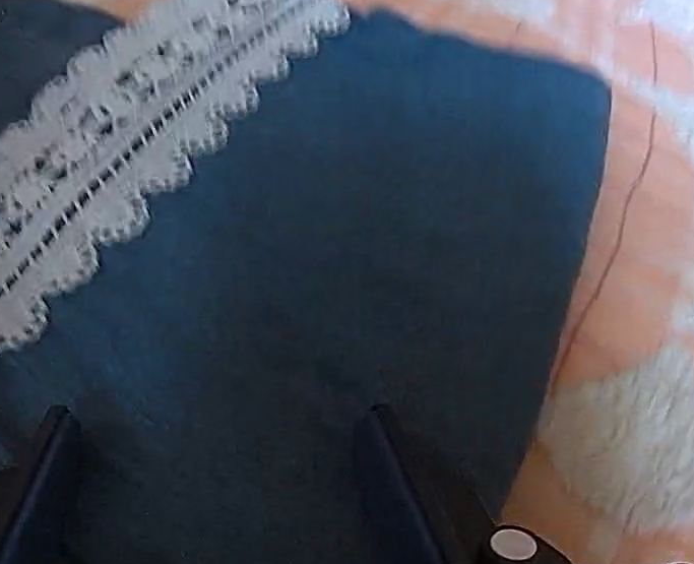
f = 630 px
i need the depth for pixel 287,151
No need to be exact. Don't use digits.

seventeen centimetres

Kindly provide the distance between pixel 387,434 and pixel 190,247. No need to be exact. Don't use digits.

seven centimetres

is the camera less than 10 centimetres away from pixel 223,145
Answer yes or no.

no

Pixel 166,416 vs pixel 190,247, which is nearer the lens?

pixel 166,416

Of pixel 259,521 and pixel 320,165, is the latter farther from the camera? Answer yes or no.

yes

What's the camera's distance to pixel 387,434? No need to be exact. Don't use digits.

eleven centimetres

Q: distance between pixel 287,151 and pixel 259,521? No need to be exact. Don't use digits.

ten centimetres

